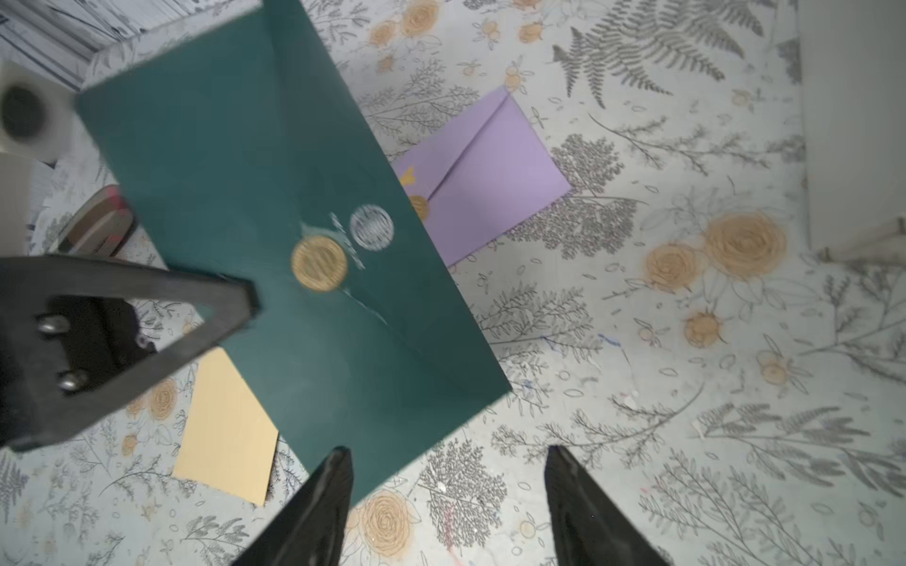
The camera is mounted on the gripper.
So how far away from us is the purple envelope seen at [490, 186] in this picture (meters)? 0.251 meters.
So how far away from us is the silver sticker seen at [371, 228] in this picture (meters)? 0.153 meters.
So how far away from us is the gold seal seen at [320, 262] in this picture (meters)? 0.151 meters.
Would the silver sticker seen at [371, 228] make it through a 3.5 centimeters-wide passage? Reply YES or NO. YES.
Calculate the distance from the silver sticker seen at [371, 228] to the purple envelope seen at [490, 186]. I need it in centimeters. 12.9 centimeters.
